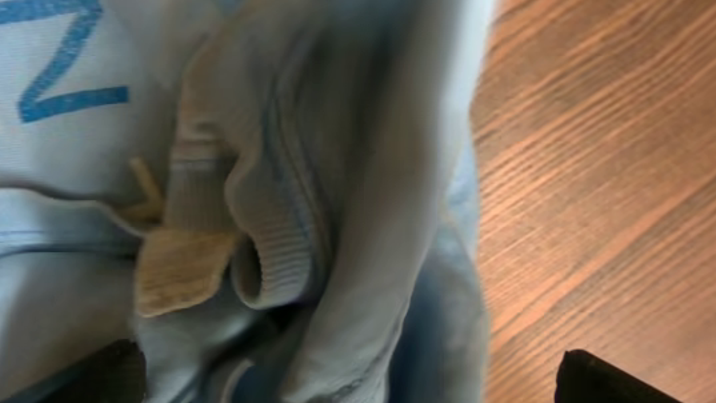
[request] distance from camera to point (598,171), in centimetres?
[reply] Close to 19.4 cm.
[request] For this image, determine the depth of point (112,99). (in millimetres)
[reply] About 125 mm.
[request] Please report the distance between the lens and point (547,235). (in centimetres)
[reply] About 20.7 cm from the camera.
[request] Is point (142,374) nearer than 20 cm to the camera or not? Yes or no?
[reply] yes
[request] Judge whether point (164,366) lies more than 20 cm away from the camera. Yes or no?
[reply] no
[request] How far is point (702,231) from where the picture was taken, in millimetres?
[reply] Point (702,231) sits about 219 mm away.
